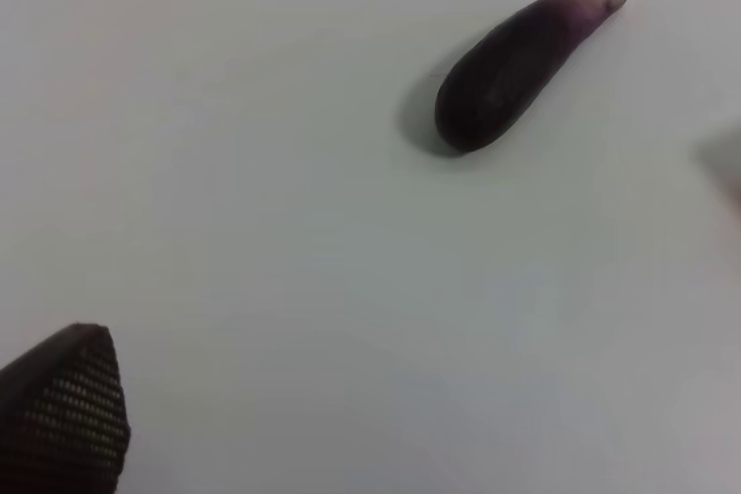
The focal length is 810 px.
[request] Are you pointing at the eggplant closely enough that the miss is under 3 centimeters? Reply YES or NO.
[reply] YES.
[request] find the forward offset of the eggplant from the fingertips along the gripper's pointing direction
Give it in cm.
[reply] 18.5 centimeters.
